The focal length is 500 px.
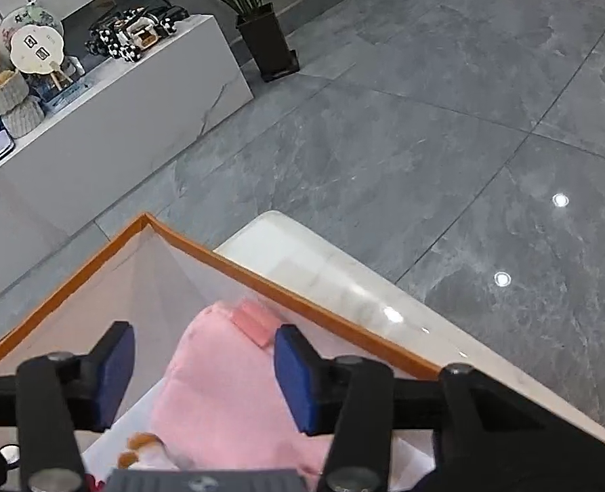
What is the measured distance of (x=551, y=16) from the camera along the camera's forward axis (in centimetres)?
130.0

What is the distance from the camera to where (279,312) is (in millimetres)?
243

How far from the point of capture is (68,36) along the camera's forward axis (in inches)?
52.72

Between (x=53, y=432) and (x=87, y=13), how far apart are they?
5.234 ft

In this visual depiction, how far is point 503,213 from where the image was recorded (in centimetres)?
89.5

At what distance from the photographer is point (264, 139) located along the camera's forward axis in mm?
1344

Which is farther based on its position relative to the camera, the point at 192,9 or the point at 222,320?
the point at 192,9

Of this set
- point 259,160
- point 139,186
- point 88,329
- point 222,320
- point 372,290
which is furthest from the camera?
point 139,186

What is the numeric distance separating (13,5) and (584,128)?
152.8cm

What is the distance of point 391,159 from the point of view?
111.0cm

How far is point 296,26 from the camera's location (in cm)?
183.2

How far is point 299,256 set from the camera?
0.39m

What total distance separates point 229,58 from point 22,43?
612 millimetres

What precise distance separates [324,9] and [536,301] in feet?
5.06

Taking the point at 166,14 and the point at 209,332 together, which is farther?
the point at 166,14

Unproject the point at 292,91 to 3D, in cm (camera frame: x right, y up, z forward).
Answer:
(-2.2, 45.9, 148.0)

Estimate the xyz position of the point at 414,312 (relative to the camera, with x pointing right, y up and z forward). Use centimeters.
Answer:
(7.2, -4.2, 31.7)

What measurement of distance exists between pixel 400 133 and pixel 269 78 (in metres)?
0.61

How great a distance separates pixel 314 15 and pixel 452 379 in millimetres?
1992

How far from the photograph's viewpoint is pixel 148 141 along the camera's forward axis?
1364mm

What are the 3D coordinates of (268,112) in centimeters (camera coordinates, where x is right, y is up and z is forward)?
(-9.3, 38.6, 144.5)

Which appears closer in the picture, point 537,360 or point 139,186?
point 537,360

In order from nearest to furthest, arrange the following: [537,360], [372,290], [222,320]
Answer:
[222,320]
[372,290]
[537,360]
